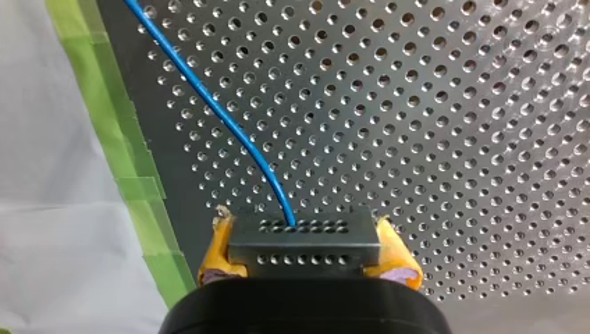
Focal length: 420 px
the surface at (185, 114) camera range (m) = 0.35
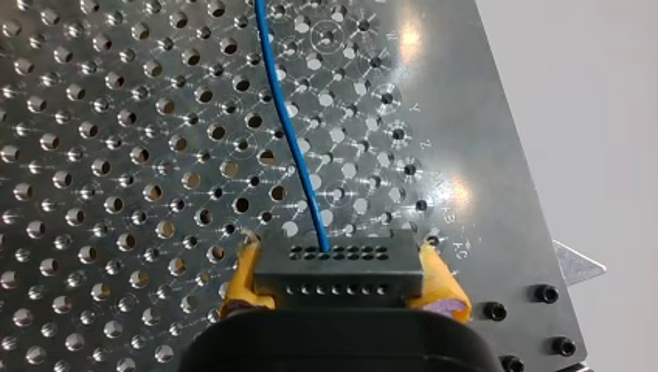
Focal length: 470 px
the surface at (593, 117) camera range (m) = 0.27
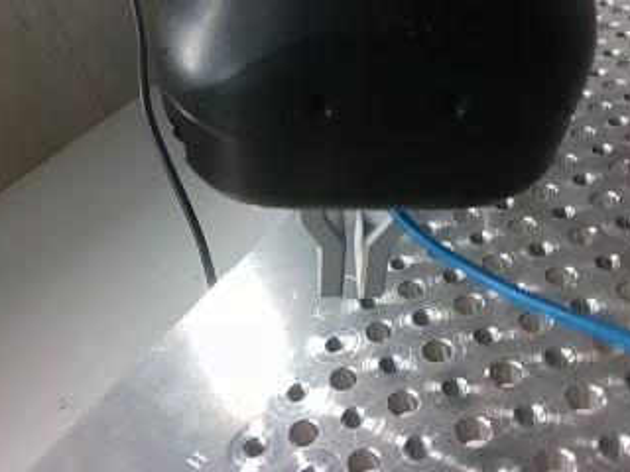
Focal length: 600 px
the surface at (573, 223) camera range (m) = 0.20
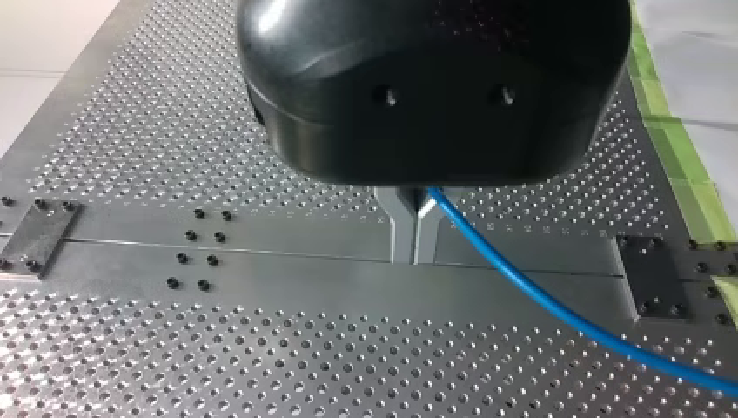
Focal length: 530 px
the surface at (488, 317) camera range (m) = 0.50
